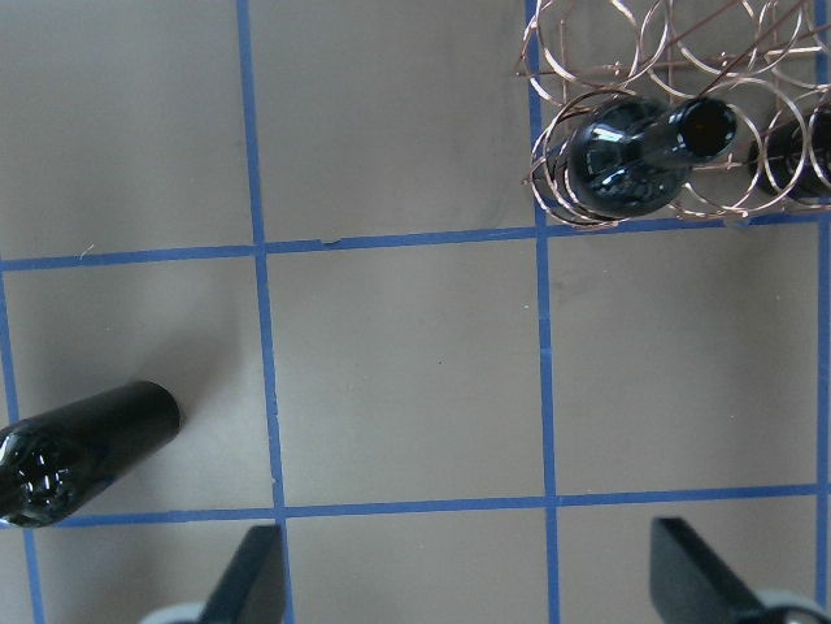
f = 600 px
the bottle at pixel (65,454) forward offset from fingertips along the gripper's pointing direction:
22.6 cm
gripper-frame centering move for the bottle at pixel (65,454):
left by 24.2 cm, down by 5.5 cm
